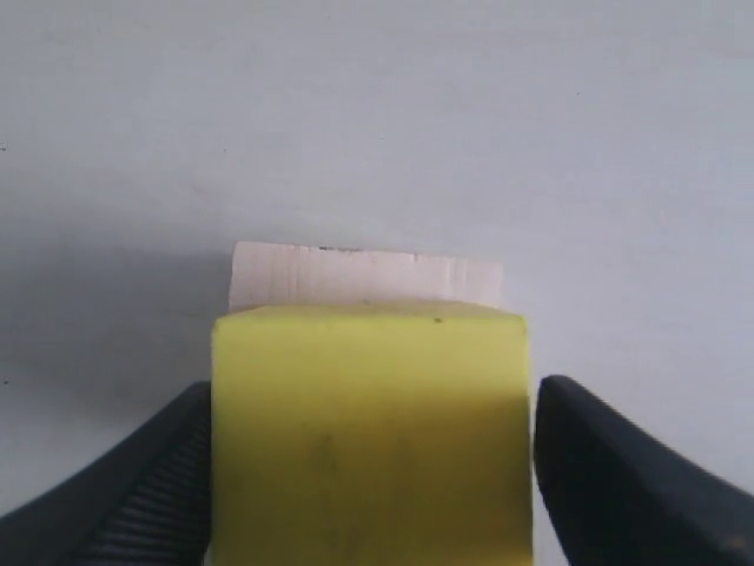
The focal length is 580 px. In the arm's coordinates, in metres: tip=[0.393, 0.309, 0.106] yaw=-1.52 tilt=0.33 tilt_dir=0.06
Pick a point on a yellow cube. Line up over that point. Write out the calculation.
Yellow cube: pixel (370, 442)
Where the gripper would land: (382, 423)
Gap right in the image ≈ -0.003 m
Gap up in the image ≈ 0.004 m
Image right, in the arm's axes = (cos(yaw), sin(yaw)) = (cos(-1.52), sin(-1.52)) = (0.051, -0.999)
Image up, in the arm's axes = (-sin(yaw), cos(yaw)) = (0.999, 0.051)
Move = gap right × image right + gap up × image up = -0.003 × (0.051, -0.999) + 0.004 × (0.999, 0.051) = (0.004, 0.003) m
Goal = tip + move = (0.393, 0.309) + (0.004, 0.003) = (0.397, 0.312) m
Length of the move = √(0.004² + 0.003²) = 0.005 m
Lined up to begin with (within 0.02 m)? 0.005 < 0.02, so yes
